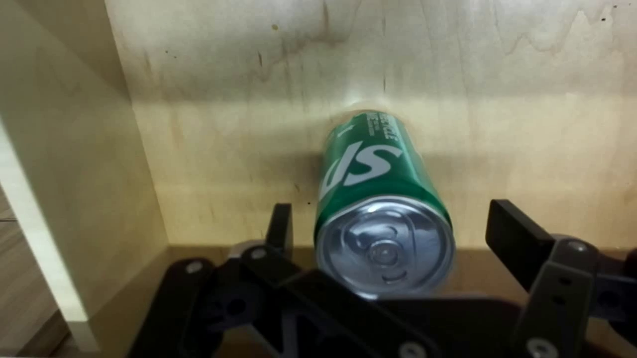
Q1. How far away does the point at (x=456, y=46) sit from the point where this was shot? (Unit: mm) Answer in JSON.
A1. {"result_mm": 204}

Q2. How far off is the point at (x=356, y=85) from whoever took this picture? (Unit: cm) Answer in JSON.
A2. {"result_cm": 21.7}

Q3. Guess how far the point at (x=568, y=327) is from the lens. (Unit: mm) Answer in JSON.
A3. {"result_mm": 77}

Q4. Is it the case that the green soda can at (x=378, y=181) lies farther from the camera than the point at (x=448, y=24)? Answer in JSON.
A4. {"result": false}

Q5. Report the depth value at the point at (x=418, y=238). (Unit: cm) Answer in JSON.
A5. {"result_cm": 14.2}

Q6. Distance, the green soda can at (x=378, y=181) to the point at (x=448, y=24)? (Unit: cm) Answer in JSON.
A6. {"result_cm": 11.2}

